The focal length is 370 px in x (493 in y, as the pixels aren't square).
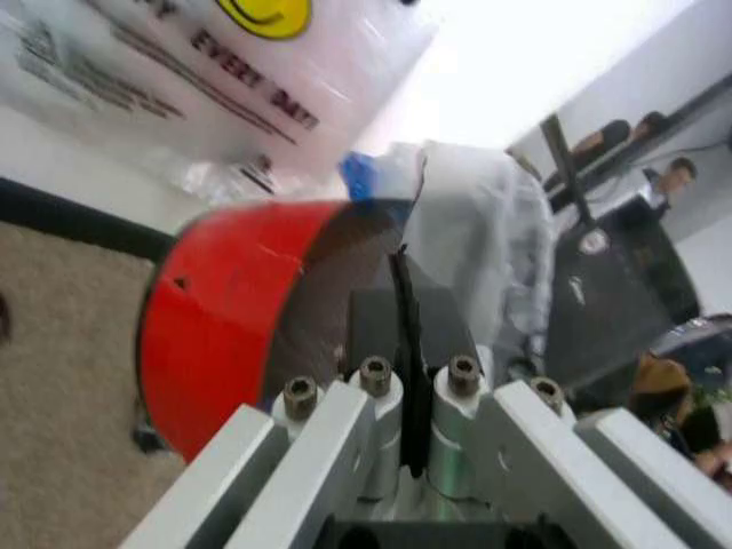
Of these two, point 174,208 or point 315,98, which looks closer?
point 315,98

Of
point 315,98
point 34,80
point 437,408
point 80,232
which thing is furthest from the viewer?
point 80,232

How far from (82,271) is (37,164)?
116 mm

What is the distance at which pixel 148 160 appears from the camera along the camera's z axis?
337 millimetres

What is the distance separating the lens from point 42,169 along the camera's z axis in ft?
1.249

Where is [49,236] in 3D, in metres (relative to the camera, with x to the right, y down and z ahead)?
(-0.377, -0.035, 0.438)

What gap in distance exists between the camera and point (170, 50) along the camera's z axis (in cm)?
29.1

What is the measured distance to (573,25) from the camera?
485 millimetres

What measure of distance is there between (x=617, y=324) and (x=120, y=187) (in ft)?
2.571

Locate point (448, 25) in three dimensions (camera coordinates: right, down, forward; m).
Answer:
(0.095, -0.213, 0.421)

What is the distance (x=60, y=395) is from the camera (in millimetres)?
397

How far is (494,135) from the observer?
601 millimetres

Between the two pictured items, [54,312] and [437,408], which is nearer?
[437,408]

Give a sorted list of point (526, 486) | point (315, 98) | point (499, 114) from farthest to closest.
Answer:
point (499, 114) > point (315, 98) > point (526, 486)

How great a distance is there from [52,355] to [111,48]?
279 millimetres

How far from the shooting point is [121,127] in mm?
306

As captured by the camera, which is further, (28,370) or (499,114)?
(499,114)

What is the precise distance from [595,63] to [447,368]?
0.614 metres

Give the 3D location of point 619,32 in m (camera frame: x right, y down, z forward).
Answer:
(0.361, -0.259, 0.525)

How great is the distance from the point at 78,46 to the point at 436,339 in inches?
12.16

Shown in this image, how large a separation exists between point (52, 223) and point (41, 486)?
0.718 feet

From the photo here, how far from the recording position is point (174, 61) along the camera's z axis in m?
0.296

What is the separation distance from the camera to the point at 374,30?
1.115 ft
